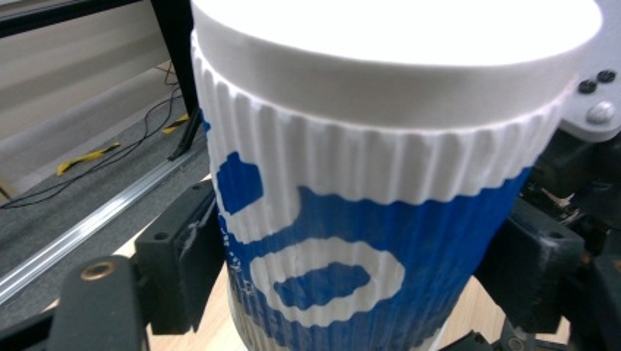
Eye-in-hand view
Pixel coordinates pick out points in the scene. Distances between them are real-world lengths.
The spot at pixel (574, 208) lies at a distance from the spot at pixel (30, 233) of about 154 centimetres.
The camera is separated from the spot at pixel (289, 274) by 6 centimetres.
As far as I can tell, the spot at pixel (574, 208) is 15 centimetres from the camera.
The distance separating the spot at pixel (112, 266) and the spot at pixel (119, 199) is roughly 142 centimetres.
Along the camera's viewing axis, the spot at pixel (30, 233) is 116 centimetres out.
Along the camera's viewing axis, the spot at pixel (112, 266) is 6 centimetres out.
